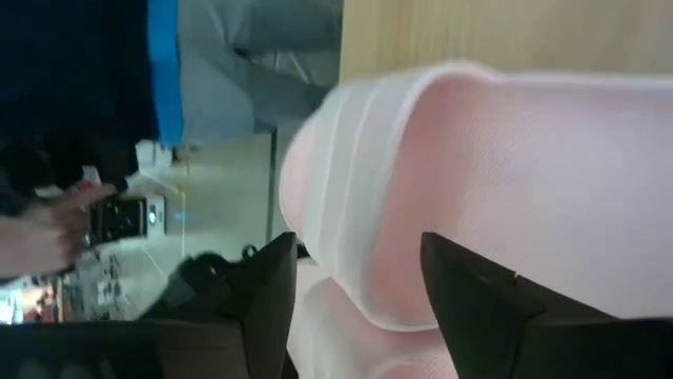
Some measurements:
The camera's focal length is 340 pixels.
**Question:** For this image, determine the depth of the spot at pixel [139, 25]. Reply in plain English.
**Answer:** Roughly 0.580 meters from the viewpoint.

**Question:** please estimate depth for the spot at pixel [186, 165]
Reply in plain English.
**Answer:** It's 3.396 meters away.

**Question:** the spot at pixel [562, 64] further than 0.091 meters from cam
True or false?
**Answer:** True.

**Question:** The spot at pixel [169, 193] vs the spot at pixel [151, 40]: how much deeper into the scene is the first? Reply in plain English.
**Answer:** Estimated 3.074 meters.

